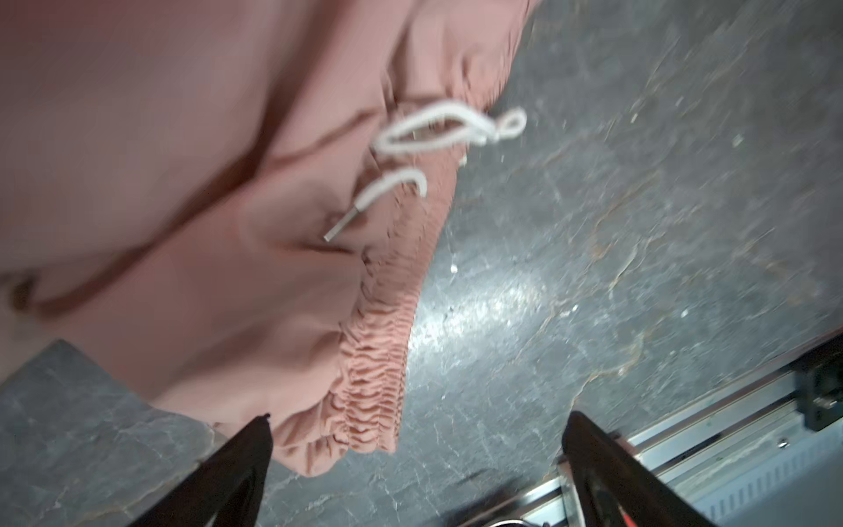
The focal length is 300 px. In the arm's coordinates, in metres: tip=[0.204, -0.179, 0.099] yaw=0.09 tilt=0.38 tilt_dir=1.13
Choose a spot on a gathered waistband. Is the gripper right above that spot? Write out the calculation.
Gathered waistband: at (383, 348)
Where the gripper would land: (389, 342)
Offset right in the picture ≈ -0.003 m
Offset up in the picture ≈ -0.003 m
Picture right, in the arm's axes = (cos(yaw), sin(yaw)) = (cos(0.09), sin(0.09)) = (0.996, 0.090)
Picture up, in the arm's axes = (-sin(yaw), cos(yaw)) = (-0.090, 0.996)
Move = offset right * picture right + offset up * picture up = -0.003 * (0.996, 0.090) + (-0.003) * (-0.090, 0.996) = (-0.003, -0.003) m
Target = tip + move = (0.204, -0.179) + (-0.003, -0.003) = (0.201, -0.182) m
Length of the move = sqrt((-0.003)^2 + (-0.003)^2) = 0.004 m
Lined up (within 0.02 m)? 0.004 < 0.02, so yes
